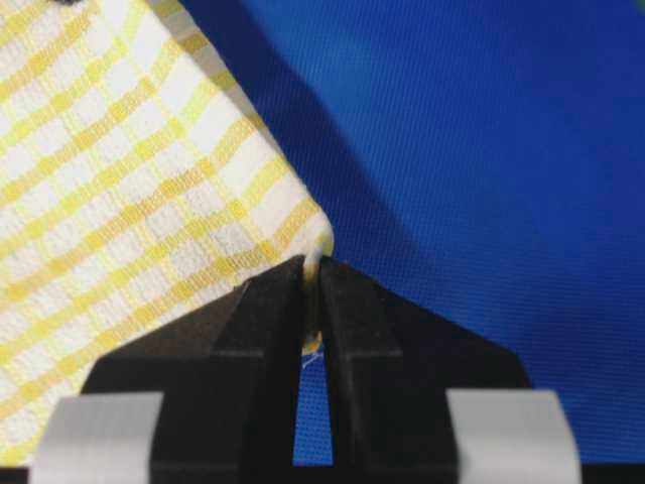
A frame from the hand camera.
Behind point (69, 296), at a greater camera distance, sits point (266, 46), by 0.034 m.
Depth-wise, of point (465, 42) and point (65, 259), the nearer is point (65, 259).
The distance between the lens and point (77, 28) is 0.197 m.
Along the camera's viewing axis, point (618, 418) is 0.181 m out.
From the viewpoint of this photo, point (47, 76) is 0.196 m away.
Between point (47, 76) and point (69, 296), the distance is 0.067 m.
